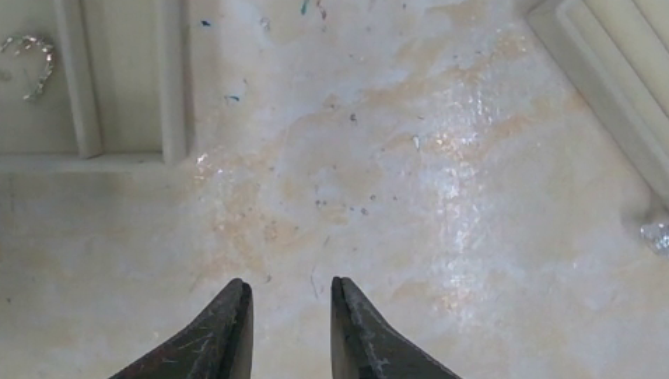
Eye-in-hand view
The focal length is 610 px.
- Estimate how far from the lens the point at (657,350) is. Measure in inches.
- Around 11.8 inches
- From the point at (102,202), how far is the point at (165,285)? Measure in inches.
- Around 1.9 inches
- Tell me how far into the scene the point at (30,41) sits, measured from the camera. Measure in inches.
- Around 10.1 inches
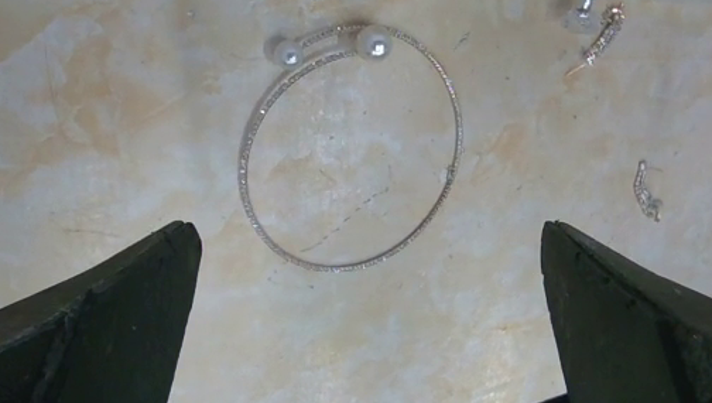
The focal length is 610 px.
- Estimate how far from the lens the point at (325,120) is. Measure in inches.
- Around 10.3 inches
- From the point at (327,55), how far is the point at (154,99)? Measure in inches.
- Around 2.8 inches
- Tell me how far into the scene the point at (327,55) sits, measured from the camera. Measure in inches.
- Around 9.9 inches
